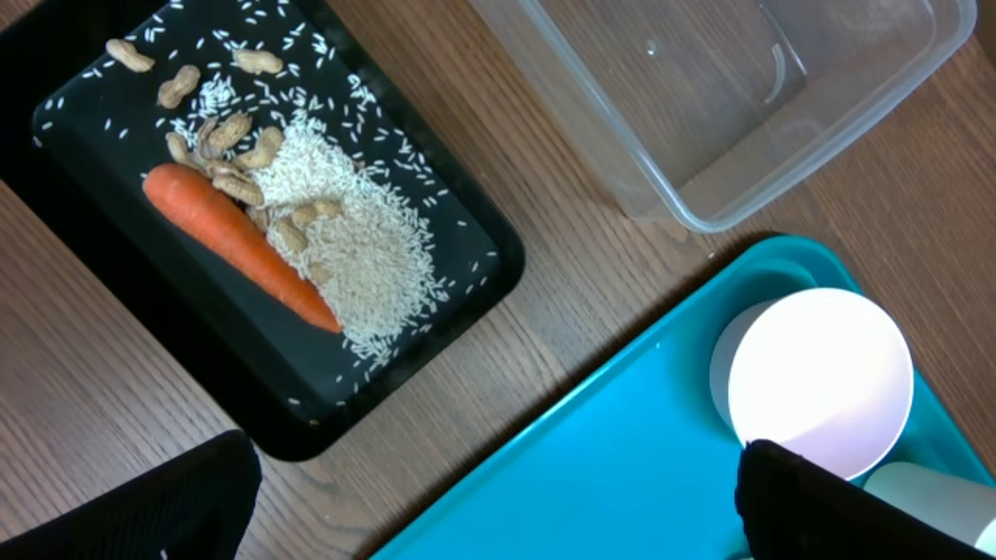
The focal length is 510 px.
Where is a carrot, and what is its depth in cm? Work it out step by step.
Position in the image: (195, 207)
Endpoints: (152, 170), (340, 326)
Span in pixels = sqrt((340 - 152)**2 + (326 - 170)**2) = 244 px
Physical span ~ 13.3 cm
Depth = focal length * physical span / span in pixels = 510 * 13.3 / 244 = 27.8 cm
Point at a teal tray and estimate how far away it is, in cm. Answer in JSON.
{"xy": [607, 484], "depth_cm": 33.7}
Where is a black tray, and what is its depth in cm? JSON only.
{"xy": [246, 364], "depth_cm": 30.9}
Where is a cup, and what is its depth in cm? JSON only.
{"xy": [811, 366], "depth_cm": 33.2}
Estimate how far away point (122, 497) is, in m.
0.066
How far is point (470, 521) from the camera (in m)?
0.329
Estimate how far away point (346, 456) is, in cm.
32.3
